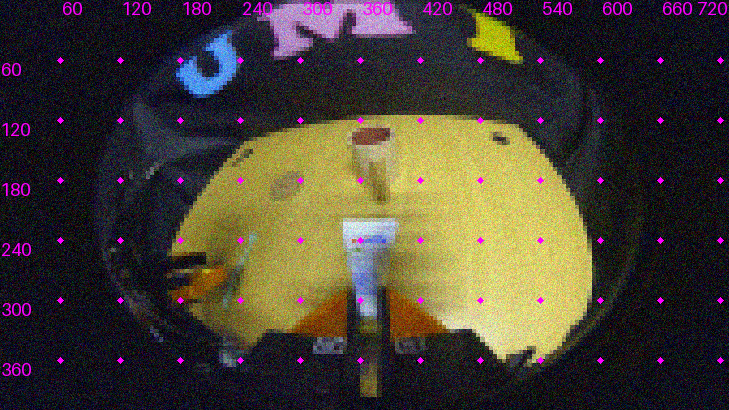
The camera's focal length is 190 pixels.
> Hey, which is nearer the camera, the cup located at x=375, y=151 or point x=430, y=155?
the cup located at x=375, y=151
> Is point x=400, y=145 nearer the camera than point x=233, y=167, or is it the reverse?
point x=400, y=145
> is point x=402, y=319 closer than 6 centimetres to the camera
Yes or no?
no
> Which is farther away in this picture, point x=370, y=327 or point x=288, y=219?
point x=288, y=219
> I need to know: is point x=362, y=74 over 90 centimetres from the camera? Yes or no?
no
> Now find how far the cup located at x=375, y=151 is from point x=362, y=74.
32.0 centimetres
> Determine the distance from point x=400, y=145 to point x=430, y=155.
8.2 centimetres
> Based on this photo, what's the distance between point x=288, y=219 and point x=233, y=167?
45.8 centimetres
